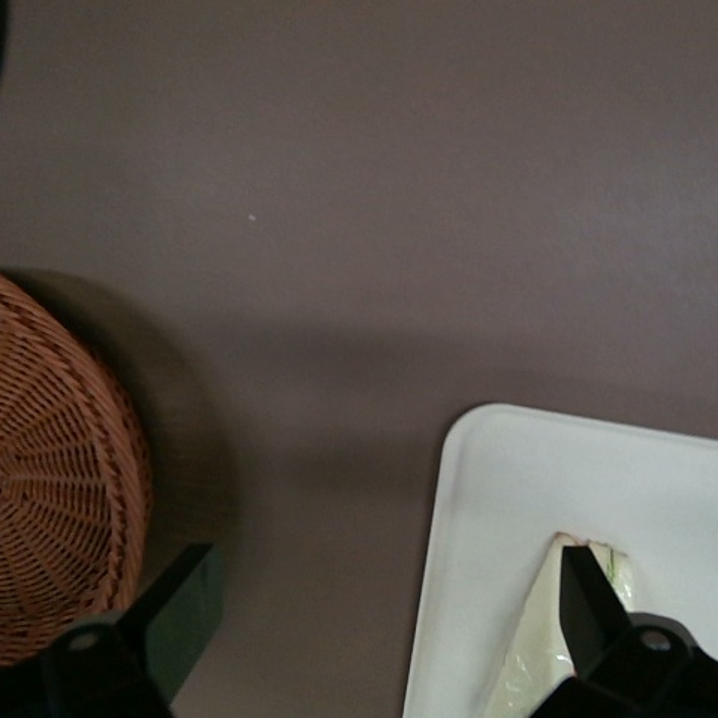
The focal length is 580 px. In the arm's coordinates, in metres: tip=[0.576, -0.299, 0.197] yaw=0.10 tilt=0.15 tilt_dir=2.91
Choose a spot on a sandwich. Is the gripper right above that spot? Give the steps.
Sandwich: pixel (531, 643)
Spot straight below the gripper: (461, 418)
Gap right in the image: about 0.044 m
Gap up in the image: about -0.144 m
Image right, in the arm's axes = (cos(yaw), sin(yaw)) = (cos(0.10), sin(0.10)) = (0.995, 0.100)
Image up, in the arm's axes = (-sin(yaw), cos(yaw)) = (-0.100, 0.995)
Move = gap right * image right + gap up * image up = 0.044 * (0.995, 0.100) + (-0.144) * (-0.100, 0.995) = (0.058, -0.139) m
Target = tip + move = (0.576, -0.299) + (0.058, -0.139) = (0.634, -0.438) m
Distance to move = sqrt(0.058^2 + (-0.139)^2) = 0.151 m
Lined up (within 0.02 m)? 0.151 >= 0.02, so no
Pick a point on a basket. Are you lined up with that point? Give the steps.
Basket: pixel (30, 464)
Spot straight below the gripper: (461, 418)
Gap right in the image: about -0.282 m
Gap up in the image: about -0.034 m
Image right, in the arm's axes = (cos(yaw), sin(yaw)) = (cos(0.10), sin(0.10)) = (0.995, 0.100)
Image up, in the arm's axes = (-sin(yaw), cos(yaw)) = (-0.100, 0.995)
Move = gap right * image right + gap up * image up = -0.282 * (0.995, 0.100) + (-0.034) * (-0.100, 0.995) = (-0.277, -0.062) m
Target = tip + move = (0.576, -0.299) + (-0.277, -0.062) = (0.299, -0.361) m
Distance to move = sqrt((-0.277)^2 + (-0.062)^2) = 0.284 m
Lined up (within 0.02 m)? 0.284 >= 0.02, so no
